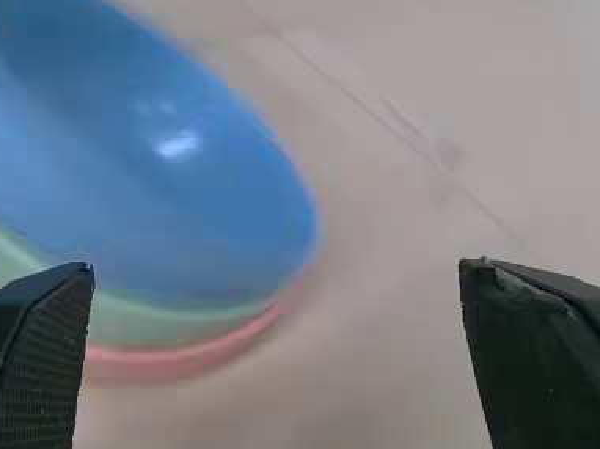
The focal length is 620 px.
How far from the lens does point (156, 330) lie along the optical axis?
18.6 cm

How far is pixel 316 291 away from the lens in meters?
0.26

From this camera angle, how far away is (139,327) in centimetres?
18.2

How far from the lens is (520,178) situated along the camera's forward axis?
14.77 inches

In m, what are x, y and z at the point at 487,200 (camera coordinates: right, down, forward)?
(0.101, -0.013, 0.351)

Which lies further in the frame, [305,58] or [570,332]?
[305,58]

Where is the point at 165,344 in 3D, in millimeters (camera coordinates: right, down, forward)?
(-44, 39, 200)

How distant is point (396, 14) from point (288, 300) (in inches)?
11.76

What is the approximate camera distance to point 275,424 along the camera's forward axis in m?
0.21

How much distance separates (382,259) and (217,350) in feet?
0.33

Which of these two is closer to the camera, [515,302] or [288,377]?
[515,302]

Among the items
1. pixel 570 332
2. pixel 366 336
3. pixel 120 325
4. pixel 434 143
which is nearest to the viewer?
pixel 570 332

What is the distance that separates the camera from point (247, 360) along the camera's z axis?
22.7cm

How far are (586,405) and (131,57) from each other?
210mm

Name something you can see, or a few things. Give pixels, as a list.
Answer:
- blue bowl (118, 149)

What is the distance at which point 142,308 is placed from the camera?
0.568 ft

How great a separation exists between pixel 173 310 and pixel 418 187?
193 mm

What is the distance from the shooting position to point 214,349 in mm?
224
